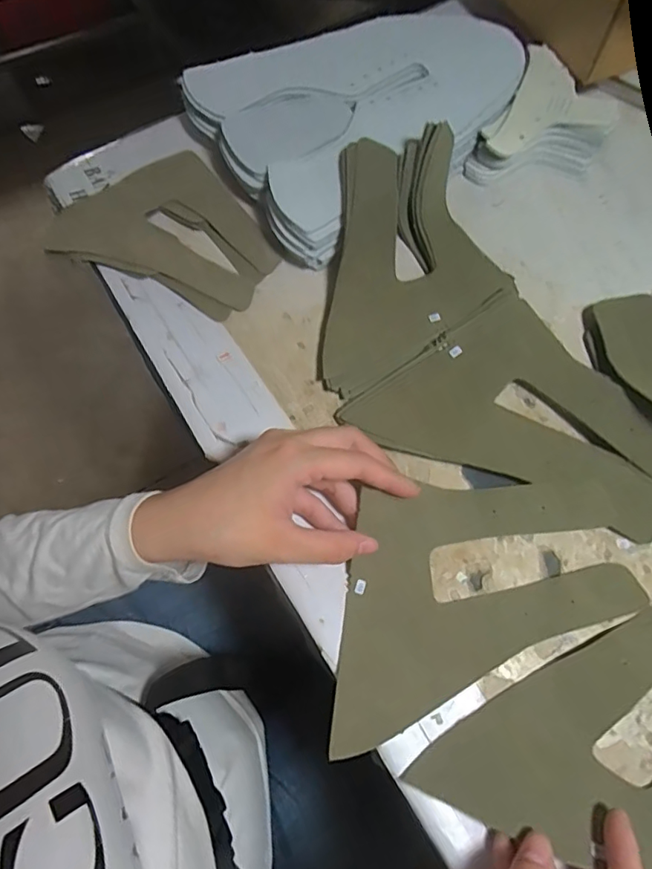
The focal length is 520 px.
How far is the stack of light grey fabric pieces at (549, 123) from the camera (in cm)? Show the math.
Edge pixels: (547, 47), (471, 182)
True size ≈ 12.7 cm
Size in pixels = √((547 − 471)² + (182 − 47)²) = 155 px
Distance = focal length × true size ÷ size in pixels = 520 × 12.7 ÷ 155 = 42.6 cm
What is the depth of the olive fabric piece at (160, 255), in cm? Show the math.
Edge pixels: (54, 217), (252, 297)
True size ≈ 16.8 cm
Size in pixels = √((252 − 54)² + (297 − 217)²) = 214 px
Distance = focal length × true size ÷ size in pixels = 520 × 16.8 ÷ 214 = 40.8 cm
